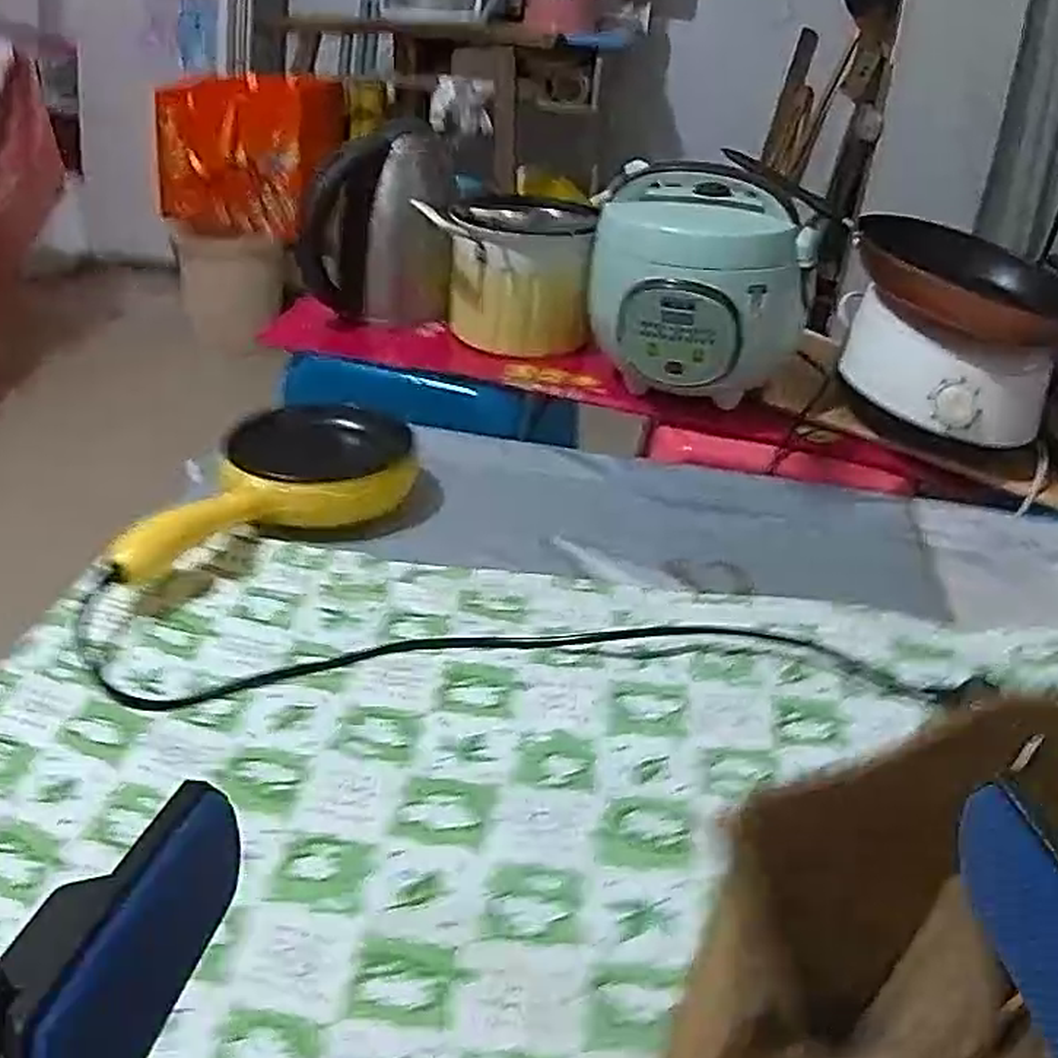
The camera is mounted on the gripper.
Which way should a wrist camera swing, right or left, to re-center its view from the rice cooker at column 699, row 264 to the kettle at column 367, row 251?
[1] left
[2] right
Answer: 1
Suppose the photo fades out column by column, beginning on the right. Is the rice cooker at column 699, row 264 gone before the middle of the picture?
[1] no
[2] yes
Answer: 2
